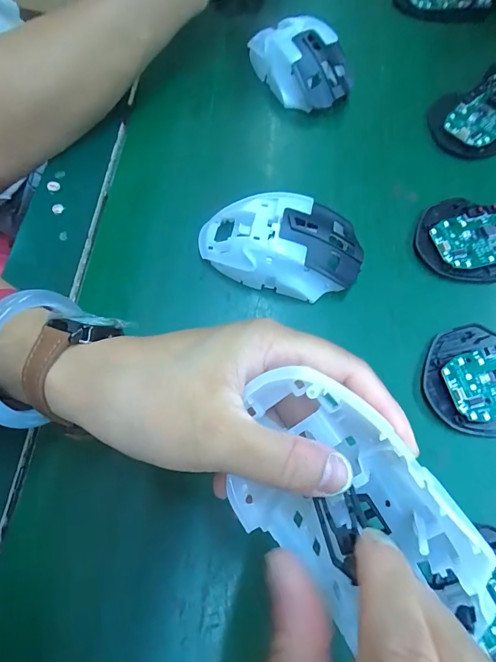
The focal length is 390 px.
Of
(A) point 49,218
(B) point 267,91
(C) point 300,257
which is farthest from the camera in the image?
(B) point 267,91

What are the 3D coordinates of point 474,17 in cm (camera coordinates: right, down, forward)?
(24.2, -33.6, 41.8)

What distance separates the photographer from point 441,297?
11.42 inches

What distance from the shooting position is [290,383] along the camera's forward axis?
154 mm

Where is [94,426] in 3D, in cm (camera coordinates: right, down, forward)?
(-5.7, 3.5, 14.4)

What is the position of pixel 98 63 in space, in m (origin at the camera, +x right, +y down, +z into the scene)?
(-0.108, -0.192, 0.281)

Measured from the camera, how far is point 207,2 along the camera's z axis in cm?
33.8

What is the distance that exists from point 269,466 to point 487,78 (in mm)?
423

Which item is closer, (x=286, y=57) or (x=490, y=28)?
(x=286, y=57)

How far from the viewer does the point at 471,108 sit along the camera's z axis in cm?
35.0

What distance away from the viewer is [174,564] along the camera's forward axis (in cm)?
23.4

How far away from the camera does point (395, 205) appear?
1.020 ft

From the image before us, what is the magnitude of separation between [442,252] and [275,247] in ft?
0.431

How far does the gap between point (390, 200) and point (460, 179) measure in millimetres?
69

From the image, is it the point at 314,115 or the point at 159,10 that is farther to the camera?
the point at 314,115

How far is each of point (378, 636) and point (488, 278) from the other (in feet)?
0.902

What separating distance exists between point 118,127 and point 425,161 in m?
0.264

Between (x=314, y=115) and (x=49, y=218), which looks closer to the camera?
(x=49, y=218)

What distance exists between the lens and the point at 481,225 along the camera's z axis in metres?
0.304

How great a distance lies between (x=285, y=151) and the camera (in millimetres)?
380

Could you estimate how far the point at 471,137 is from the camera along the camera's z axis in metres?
0.338

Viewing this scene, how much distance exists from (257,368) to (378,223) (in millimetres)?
207

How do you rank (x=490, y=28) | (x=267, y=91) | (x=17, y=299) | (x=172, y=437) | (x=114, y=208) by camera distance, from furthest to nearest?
(x=490, y=28)
(x=267, y=91)
(x=114, y=208)
(x=17, y=299)
(x=172, y=437)
